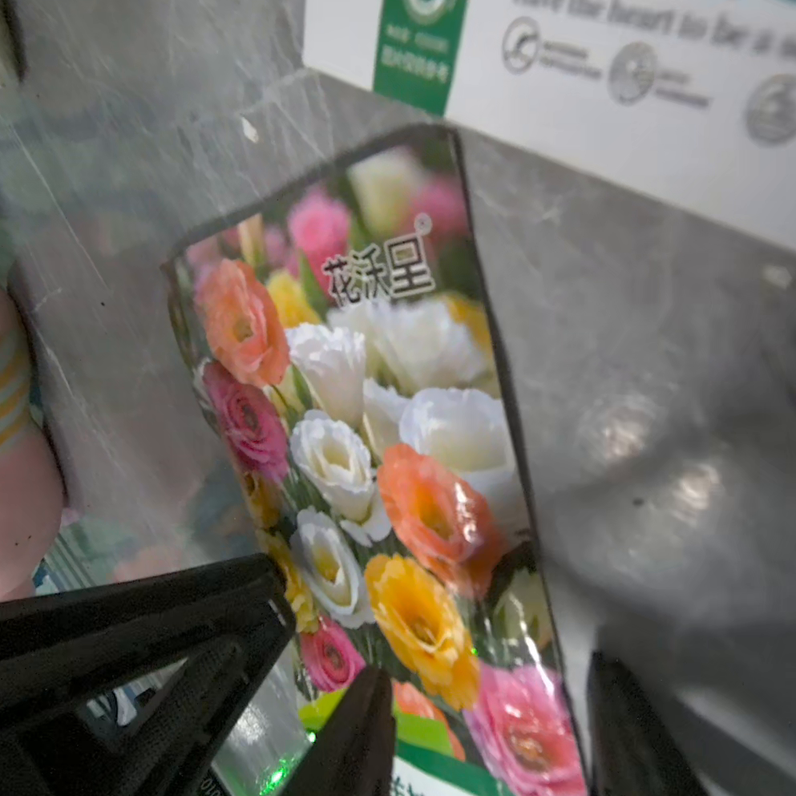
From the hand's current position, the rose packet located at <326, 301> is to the left.
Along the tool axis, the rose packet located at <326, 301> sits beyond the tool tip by forty-seven millimetres.
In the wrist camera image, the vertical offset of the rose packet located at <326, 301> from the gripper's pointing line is fifty-three millimetres up.
